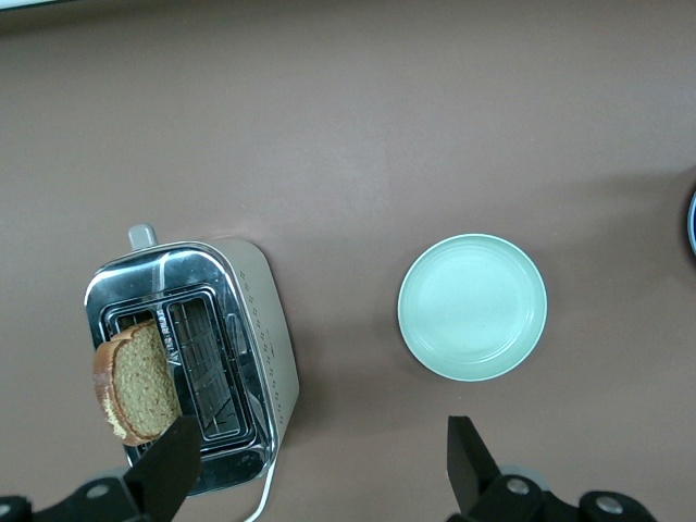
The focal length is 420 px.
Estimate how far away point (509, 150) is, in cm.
56.3
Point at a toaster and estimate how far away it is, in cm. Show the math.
Pixel: (209, 294)
Edges: (165, 245), (232, 485)
Size in pixels = sqrt((232 - 165)**2 + (485 - 245)**2) = 249 px
Real size ~ 24.6 cm
Depth = focal length * real size / size in pixels = 420 * 24.6 / 249 = 41.5 cm
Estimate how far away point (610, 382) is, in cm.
58.7
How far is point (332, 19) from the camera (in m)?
0.55
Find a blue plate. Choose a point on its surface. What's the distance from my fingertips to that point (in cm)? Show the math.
Where the fingertips would meet: pixel (325, 425), depth ~ 16.4 cm
Blue plate: pixel (472, 296), depth ~ 57.4 cm
Forward = object depth - fingertip depth = 57.4 - 16.4 = 41.0 cm
Right of the fingertips ~ 17.5 cm
Down from the fingertips ~ -2.1 cm
Distance = sqrt(forward**2 + right**2 + down**2) = sqrt(41.0**2 + 17.5**2 + (-2.1)**2) = 44.6 cm
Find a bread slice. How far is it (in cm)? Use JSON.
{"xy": [134, 385], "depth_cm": 37.9}
